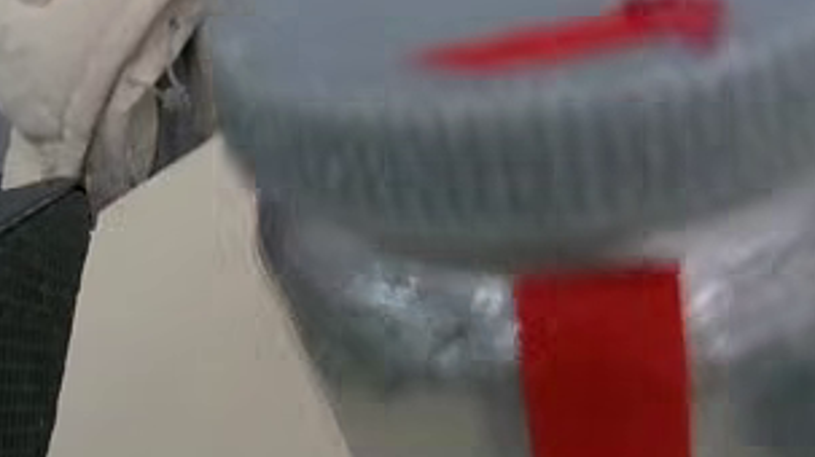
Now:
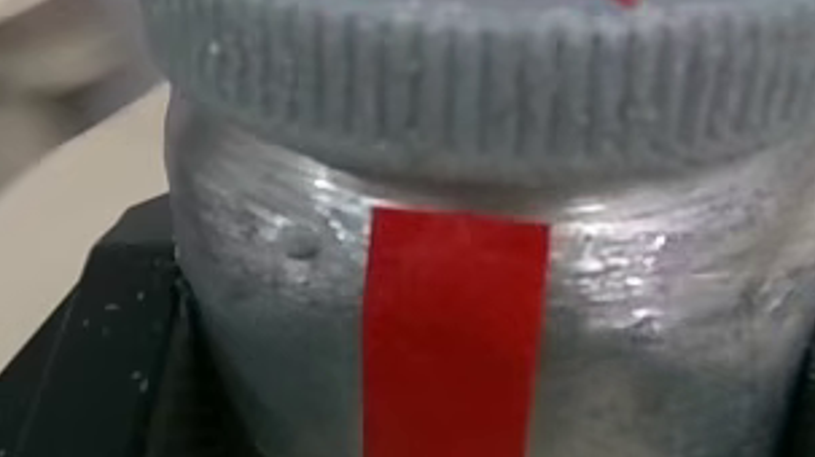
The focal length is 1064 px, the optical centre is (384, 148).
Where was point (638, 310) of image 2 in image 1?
moved
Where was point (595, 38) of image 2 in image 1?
moved
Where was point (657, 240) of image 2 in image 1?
moved
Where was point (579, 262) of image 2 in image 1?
moved
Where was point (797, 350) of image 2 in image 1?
on the gripper
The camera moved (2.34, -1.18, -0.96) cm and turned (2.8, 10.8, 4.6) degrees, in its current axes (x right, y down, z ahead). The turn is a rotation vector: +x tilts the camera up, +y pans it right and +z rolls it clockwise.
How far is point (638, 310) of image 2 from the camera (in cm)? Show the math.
In image 1: it moved, so can't triangulate
Depth: about 5.9 cm
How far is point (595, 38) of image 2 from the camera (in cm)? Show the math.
In image 1: it moved, so can't triangulate
Depth: about 5.3 cm
